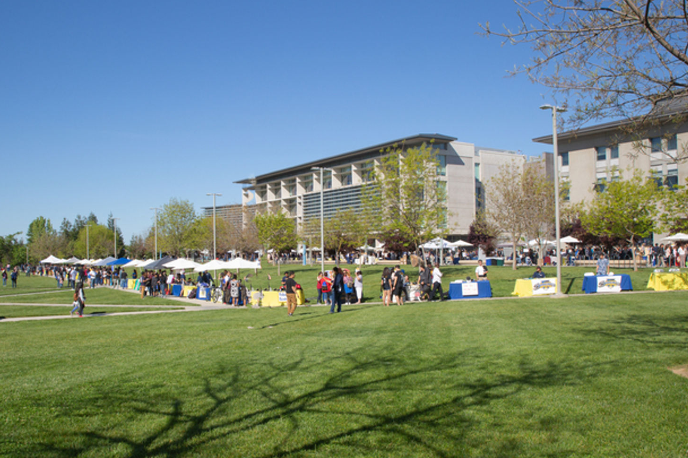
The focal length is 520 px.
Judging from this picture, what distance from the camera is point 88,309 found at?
26925mm

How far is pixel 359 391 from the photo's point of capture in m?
7.88

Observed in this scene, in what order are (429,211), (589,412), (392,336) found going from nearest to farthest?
(589,412) < (392,336) < (429,211)

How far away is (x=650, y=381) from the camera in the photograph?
808 centimetres

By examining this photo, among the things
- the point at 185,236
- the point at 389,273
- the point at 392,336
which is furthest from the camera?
the point at 185,236

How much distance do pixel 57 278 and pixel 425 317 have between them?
45.2 meters

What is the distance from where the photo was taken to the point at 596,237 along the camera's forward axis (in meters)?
56.7

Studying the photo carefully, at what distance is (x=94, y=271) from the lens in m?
50.9

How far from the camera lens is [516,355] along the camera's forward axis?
10359 mm

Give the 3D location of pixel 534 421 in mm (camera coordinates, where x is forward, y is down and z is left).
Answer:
(6449, 2381, -2328)

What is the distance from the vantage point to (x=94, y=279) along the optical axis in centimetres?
4914

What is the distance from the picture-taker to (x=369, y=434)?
6.05 metres

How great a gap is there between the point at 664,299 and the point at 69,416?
21.5 meters

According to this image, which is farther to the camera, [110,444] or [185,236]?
[185,236]

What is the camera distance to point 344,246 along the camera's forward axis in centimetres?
7598

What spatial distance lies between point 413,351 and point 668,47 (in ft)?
22.7

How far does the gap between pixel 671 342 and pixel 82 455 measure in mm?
11479

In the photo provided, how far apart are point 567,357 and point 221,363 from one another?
6.69 m

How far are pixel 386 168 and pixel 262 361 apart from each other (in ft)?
99.1

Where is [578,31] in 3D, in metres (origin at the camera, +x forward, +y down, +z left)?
(8.79, -3.14, -3.72)

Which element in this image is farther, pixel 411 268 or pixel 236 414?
pixel 411 268

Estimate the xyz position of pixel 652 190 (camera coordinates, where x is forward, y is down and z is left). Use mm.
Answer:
(37664, -2595, -21186)

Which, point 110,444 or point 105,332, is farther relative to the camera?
point 105,332
